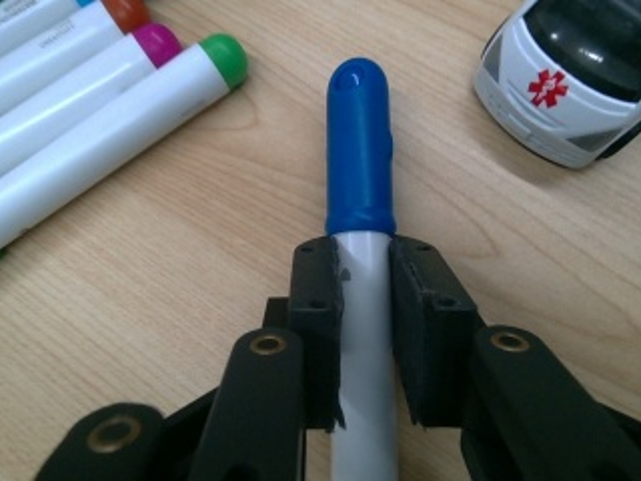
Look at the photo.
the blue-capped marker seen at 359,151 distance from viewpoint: 9.1 centimetres.
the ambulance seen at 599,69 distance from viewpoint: 9.5 centimetres.
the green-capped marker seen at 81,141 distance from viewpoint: 11.6 centimetres.
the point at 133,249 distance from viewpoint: 12.2 centimetres.
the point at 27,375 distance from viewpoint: 11.7 centimetres.
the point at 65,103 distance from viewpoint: 11.9 centimetres.
